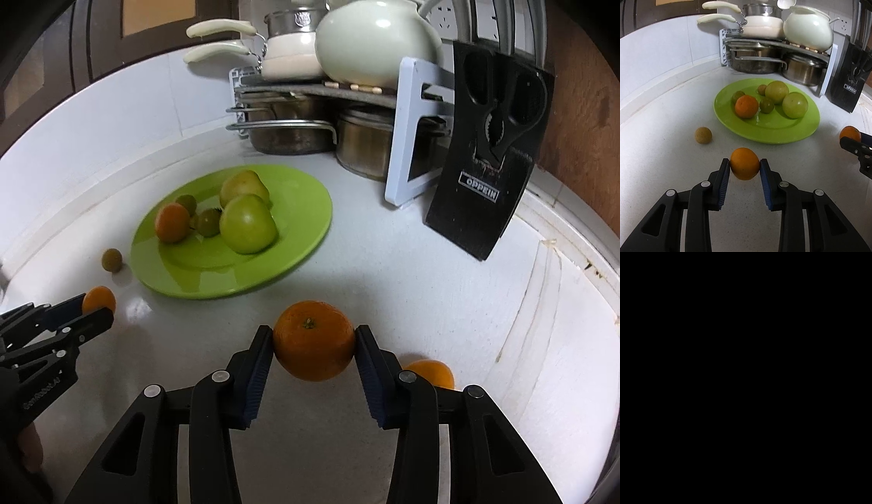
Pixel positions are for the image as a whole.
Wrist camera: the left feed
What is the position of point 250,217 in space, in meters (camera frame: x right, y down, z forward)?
(-0.049, -0.038, 0.179)

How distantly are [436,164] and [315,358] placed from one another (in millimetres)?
316

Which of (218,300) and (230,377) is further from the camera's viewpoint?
(218,300)

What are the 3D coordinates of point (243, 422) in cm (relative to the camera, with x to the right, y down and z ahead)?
(-2.2, 5.0, 6.3)

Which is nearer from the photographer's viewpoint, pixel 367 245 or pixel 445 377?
pixel 445 377

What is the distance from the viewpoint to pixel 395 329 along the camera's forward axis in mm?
160

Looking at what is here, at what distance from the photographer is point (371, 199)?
0.278 metres

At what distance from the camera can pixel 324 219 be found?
0.215 m

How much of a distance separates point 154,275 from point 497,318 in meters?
0.302

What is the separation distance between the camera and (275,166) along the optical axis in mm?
298

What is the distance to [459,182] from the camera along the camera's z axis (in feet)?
0.612

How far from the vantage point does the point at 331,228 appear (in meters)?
0.239

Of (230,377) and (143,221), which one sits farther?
(143,221)

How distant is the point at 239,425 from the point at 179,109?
533mm

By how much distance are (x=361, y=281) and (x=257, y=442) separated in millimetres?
142

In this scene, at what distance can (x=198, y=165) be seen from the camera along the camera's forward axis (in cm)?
38.4

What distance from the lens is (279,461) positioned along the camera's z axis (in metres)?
0.101
